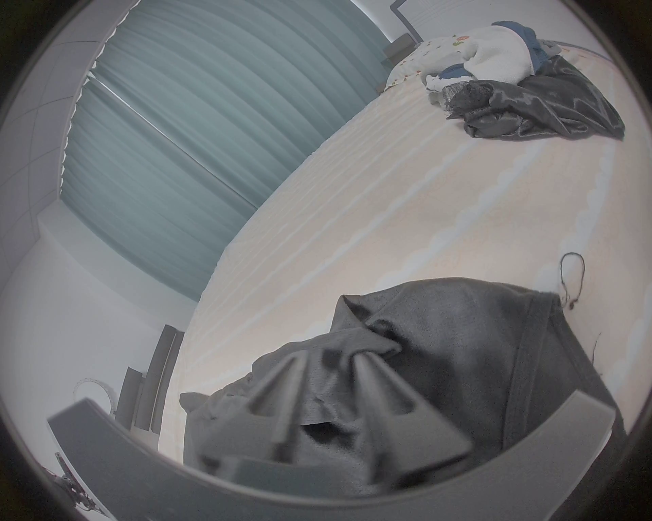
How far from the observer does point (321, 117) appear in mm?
1051

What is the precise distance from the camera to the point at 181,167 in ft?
3.522

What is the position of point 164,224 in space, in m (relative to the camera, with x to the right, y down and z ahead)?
(-1.589, -0.357, 1.339)

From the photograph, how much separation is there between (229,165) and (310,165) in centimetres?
87.9

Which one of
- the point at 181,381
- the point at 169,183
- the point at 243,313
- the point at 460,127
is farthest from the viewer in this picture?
the point at 169,183

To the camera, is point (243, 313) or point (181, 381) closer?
point (243, 313)

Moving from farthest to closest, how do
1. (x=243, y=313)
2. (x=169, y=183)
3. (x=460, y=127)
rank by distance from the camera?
(x=169, y=183)
(x=243, y=313)
(x=460, y=127)

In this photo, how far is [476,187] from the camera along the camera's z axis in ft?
0.393

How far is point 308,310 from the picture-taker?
0.189 m

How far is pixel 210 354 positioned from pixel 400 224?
446 mm

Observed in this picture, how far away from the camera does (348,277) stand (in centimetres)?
17.6

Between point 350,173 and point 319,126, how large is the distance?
1.112 m

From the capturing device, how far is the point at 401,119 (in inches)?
12.70

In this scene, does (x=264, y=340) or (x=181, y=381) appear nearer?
(x=264, y=340)

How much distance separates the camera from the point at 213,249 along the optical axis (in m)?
1.615

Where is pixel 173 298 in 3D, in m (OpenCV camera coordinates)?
(-1.954, 0.482, 1.802)

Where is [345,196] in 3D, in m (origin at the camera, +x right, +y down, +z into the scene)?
(0.034, -0.108, 0.286)

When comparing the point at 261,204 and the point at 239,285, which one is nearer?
the point at 239,285

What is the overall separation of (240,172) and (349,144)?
110.6 cm

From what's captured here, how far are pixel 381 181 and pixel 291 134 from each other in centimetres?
123.3

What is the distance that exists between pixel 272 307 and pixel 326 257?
0.108m

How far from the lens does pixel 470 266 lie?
0.098m

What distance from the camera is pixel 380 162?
0.877 ft
